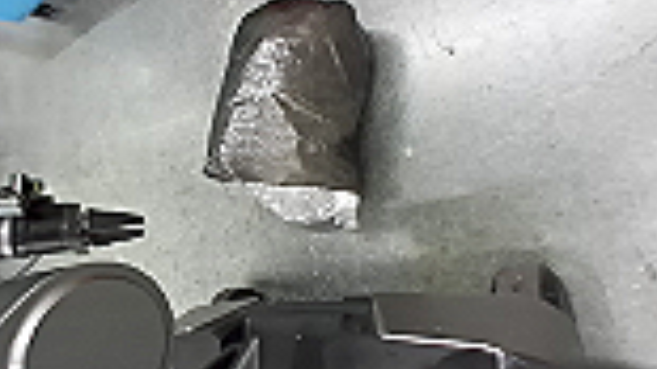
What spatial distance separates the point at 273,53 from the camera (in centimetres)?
56.8

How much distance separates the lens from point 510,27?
0.572m

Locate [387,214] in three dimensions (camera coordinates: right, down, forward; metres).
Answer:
(0.106, 0.053, 0.687)

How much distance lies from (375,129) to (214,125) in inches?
11.08

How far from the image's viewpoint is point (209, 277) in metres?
0.977

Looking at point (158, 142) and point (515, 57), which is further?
point (158, 142)

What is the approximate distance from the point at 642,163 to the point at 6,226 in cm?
82.6

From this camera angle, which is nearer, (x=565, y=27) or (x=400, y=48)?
(x=565, y=27)

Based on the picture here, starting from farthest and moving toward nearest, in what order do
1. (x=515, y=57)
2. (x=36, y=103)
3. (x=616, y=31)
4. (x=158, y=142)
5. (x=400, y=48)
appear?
(x=36, y=103), (x=158, y=142), (x=400, y=48), (x=515, y=57), (x=616, y=31)

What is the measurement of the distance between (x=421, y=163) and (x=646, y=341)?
1.235ft

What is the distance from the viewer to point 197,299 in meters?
1.014

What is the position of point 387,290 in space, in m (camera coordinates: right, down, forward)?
(0.107, 0.192, 0.692)

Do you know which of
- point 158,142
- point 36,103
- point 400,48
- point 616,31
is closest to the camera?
point 616,31

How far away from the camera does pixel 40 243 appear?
503 millimetres

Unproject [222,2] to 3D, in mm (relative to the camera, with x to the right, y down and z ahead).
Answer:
(-257, -444, 924)

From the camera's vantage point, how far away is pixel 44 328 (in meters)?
0.251

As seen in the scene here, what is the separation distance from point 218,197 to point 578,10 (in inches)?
31.40

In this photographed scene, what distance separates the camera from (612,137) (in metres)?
0.506

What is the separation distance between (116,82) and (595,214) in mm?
1308

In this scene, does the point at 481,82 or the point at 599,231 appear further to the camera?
the point at 481,82

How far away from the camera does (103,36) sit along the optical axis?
1260 millimetres

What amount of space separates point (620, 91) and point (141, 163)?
3.758 feet

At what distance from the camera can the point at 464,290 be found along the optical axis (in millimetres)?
616
